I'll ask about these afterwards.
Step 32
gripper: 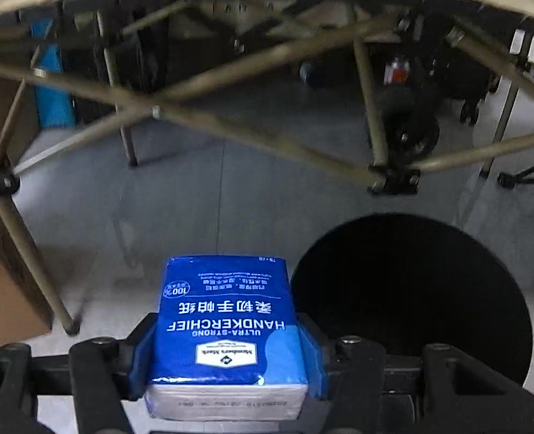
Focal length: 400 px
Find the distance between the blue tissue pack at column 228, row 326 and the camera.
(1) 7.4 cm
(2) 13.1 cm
(2)
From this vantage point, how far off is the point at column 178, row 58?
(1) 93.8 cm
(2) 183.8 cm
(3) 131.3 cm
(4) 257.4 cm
(3)
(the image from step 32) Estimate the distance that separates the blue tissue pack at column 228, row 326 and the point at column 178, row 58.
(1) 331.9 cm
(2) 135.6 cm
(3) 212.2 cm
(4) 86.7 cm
(2)
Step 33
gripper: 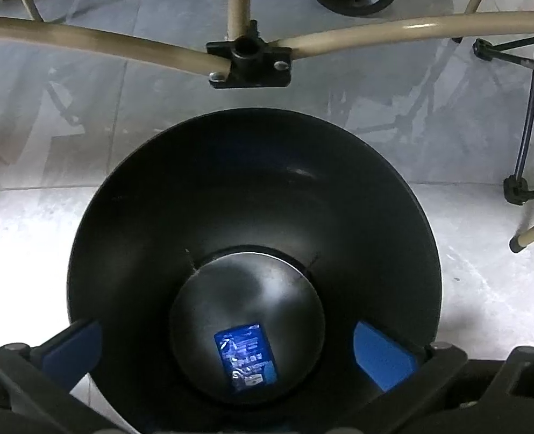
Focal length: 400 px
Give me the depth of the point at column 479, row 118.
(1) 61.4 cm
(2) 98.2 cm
(1)
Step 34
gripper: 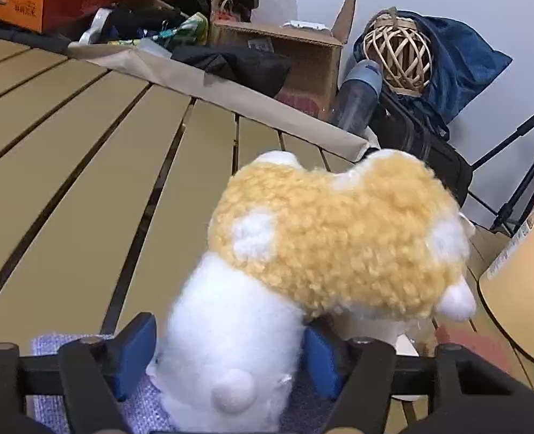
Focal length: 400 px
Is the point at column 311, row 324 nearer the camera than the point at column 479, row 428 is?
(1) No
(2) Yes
(1)
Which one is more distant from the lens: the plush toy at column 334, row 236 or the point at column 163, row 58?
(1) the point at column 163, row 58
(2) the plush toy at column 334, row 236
(1)
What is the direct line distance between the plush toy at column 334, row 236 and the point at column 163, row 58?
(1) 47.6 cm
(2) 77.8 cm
(1)
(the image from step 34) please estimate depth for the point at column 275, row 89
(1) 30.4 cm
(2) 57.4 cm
(2)
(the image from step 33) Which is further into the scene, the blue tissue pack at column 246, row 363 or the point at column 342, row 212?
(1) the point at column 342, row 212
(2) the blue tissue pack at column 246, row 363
(2)
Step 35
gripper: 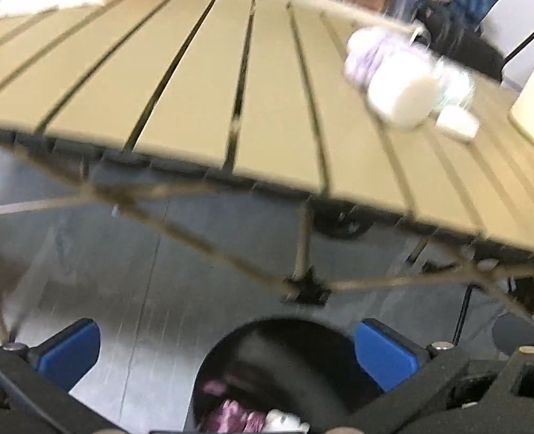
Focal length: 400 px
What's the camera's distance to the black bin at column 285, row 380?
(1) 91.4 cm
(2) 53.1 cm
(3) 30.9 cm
(2)
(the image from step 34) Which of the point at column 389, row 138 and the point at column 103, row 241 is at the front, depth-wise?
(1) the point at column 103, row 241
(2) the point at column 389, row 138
(1)
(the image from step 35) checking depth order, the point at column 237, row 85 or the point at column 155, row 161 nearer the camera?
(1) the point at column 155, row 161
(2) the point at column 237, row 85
(1)
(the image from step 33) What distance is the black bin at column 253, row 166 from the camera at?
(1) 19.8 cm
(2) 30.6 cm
(2)
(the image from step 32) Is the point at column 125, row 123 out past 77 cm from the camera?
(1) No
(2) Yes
(1)
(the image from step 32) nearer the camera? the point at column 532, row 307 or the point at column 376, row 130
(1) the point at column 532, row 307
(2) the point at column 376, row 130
(2)
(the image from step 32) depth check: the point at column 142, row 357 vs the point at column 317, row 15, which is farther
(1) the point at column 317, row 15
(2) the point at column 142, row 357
(1)
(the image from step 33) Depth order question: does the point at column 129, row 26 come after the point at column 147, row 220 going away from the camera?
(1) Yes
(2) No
(1)
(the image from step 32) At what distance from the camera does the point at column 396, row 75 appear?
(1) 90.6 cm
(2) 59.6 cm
(1)
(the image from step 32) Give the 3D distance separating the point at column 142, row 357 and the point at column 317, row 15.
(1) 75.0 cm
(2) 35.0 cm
(1)
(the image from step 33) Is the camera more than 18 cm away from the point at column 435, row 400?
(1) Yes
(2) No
(2)
